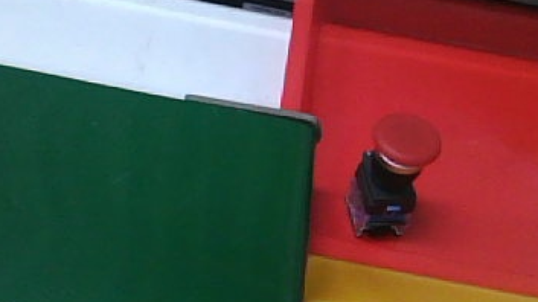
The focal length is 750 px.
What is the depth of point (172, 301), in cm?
35.0
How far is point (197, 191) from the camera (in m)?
0.39
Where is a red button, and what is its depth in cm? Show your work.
Location: (409, 141)
Opposite edges: (374, 135), (438, 146)
Size in the image = √((438 − 374)² + (146 − 135)²) = 65 px
Real size ≈ 3.5 cm
Distance from the camera = focal length × real size / size in the image = 750 × 3.5 / 65 = 40.4 cm
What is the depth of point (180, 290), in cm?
35.3
